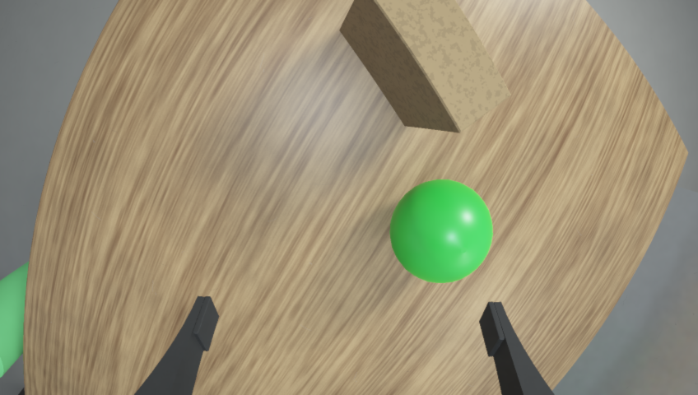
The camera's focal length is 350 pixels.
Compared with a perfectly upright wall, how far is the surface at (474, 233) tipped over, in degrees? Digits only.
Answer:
69
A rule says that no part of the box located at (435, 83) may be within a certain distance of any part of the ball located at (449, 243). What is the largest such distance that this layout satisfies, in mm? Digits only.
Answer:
34
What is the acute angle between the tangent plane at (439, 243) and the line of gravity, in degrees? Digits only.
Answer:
66
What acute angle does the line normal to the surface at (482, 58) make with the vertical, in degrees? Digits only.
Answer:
0
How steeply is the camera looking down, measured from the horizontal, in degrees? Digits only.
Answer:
74
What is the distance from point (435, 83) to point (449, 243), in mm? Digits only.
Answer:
88
